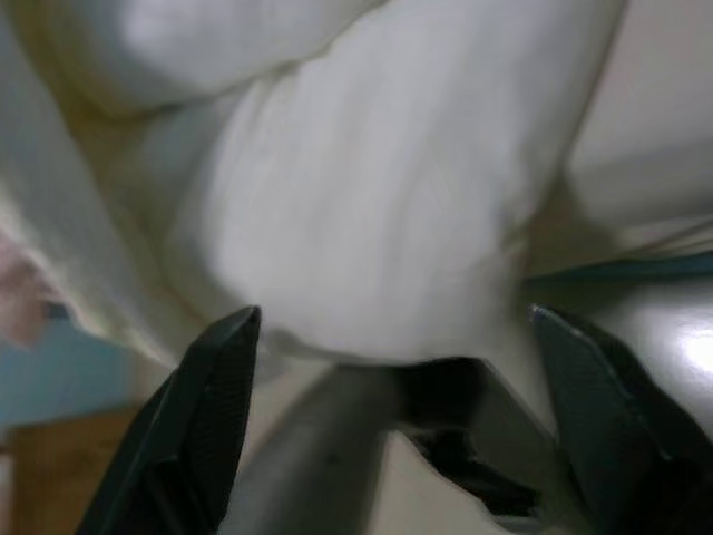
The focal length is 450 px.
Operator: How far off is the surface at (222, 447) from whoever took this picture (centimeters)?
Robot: Approx. 8.2 centimeters.
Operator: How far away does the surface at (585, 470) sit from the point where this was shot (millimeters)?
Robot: Approx. 87 millimeters.
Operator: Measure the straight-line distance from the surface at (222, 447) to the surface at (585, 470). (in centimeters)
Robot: Approx. 6.9 centimeters.
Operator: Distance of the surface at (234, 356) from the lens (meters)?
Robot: Approx. 0.093 meters.
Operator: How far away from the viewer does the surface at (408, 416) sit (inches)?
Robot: Approx. 13.5 inches.
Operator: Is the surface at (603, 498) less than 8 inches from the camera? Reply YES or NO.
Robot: YES.
